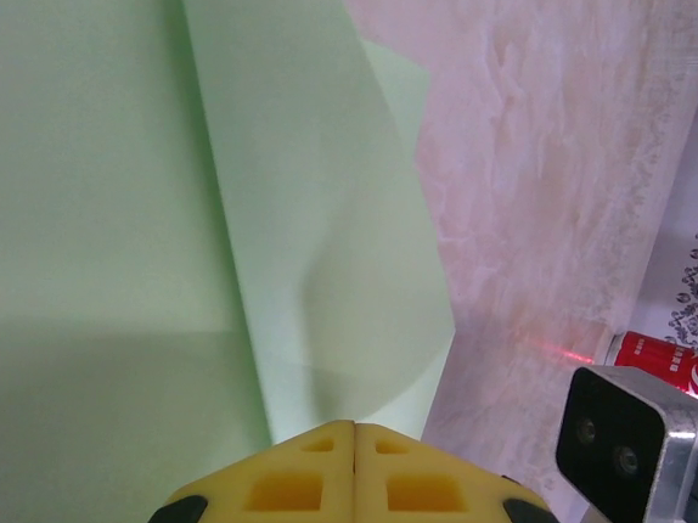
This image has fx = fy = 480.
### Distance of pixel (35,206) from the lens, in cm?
6.6 cm

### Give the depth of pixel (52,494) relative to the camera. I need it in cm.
7.6 cm

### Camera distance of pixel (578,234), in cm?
29.0 cm

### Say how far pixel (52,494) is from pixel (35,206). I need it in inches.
1.9 in

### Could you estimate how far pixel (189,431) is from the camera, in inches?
3.7 in

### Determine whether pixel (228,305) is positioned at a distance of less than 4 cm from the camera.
nope

